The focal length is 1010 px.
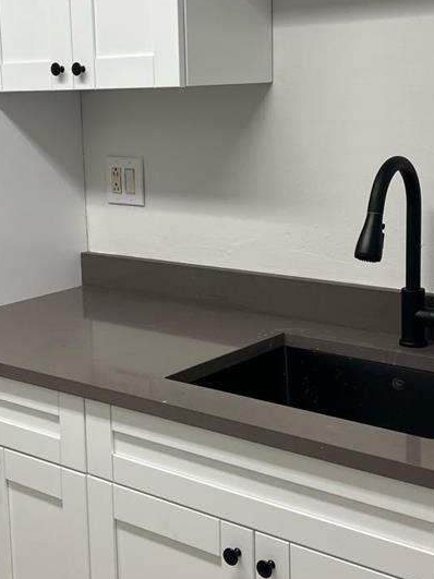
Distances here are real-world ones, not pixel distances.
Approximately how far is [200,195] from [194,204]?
29mm

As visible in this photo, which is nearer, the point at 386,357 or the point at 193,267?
the point at 386,357

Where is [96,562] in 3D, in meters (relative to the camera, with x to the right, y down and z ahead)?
(-0.22, 0.50, 1.91)

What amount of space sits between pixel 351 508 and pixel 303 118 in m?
0.96

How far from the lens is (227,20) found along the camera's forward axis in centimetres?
208

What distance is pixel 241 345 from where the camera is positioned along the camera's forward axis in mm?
2040

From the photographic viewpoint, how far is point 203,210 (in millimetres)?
2415

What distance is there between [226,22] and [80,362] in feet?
2.50

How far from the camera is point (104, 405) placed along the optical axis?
1825mm

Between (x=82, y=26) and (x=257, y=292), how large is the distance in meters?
0.71

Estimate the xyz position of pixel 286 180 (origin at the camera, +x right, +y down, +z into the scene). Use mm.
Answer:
(153, -243, 2251)

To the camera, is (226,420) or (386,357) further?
(386,357)

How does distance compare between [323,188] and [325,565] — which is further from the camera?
[323,188]

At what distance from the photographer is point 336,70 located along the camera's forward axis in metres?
2.13

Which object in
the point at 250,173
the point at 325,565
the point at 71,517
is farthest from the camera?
the point at 250,173

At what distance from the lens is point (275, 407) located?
165cm

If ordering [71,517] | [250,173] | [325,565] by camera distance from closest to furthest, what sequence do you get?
[325,565] < [71,517] < [250,173]

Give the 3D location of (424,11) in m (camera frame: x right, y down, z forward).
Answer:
(0.41, -0.54, 1.98)

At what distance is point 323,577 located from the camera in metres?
1.57

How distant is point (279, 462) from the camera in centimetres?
159

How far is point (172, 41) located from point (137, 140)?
563 mm

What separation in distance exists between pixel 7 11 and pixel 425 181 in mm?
1010

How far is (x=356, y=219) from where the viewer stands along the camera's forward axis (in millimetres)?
2150
